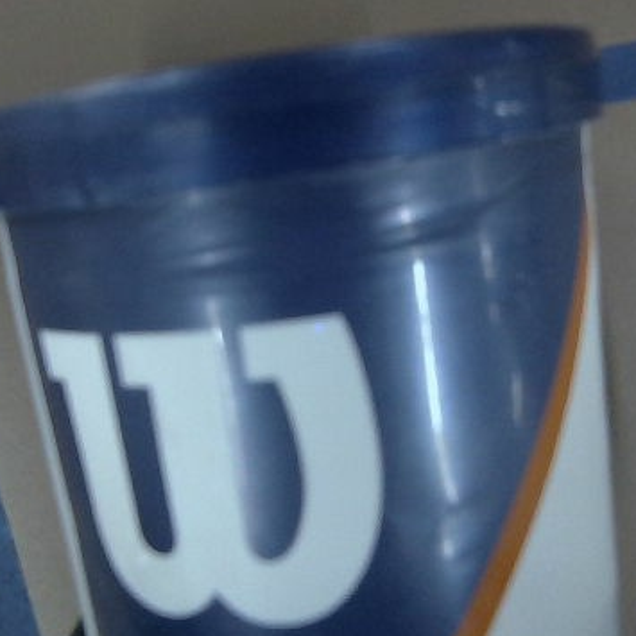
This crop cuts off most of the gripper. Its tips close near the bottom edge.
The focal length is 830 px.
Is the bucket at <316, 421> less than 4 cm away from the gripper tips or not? nope
